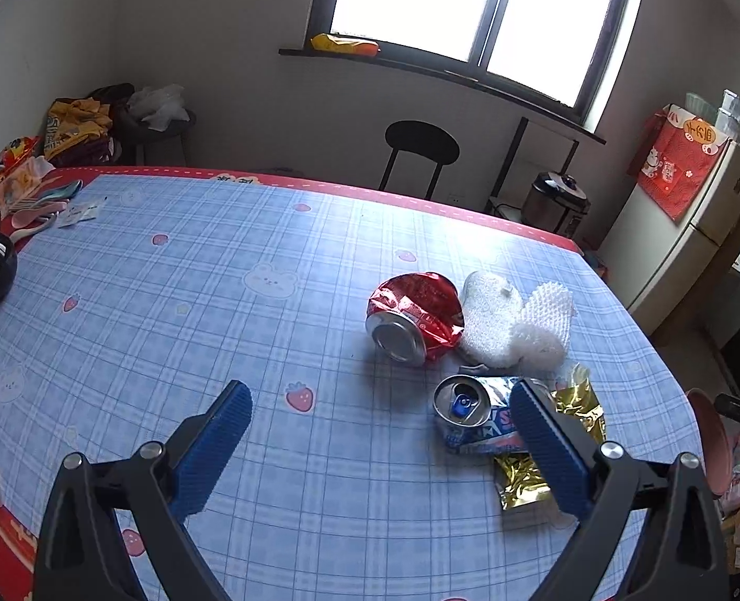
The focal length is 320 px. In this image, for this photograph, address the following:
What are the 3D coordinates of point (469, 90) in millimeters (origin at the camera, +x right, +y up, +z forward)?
(397, 854, 1063)

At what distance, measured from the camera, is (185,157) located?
3.629ft

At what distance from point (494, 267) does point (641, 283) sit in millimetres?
1432

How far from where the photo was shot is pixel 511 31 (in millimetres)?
955

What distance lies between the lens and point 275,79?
0.968 meters

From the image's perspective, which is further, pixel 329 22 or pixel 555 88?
pixel 555 88

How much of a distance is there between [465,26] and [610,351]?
1374mm

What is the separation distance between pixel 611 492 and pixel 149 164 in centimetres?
147.6

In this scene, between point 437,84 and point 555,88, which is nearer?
point 437,84

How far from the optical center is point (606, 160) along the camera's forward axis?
50.29 inches

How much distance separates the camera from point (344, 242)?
0.443m

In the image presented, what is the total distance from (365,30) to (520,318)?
1.290 metres

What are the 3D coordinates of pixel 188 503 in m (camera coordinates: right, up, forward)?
(-0.046, -0.051, 0.060)

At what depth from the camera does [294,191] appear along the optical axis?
0.521 metres

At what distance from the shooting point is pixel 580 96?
1.175 metres

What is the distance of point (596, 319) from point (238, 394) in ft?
1.744

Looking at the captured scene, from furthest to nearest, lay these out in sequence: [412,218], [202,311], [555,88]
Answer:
[555,88], [412,218], [202,311]

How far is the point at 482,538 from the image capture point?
20.3 cm

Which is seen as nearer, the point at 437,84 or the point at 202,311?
the point at 202,311

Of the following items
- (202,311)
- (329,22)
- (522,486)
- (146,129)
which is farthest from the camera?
(329,22)

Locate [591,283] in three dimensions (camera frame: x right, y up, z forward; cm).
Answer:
(41.2, 3.0, 49.7)

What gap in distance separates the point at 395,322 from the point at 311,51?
1123 mm

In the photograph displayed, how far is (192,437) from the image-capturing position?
72mm
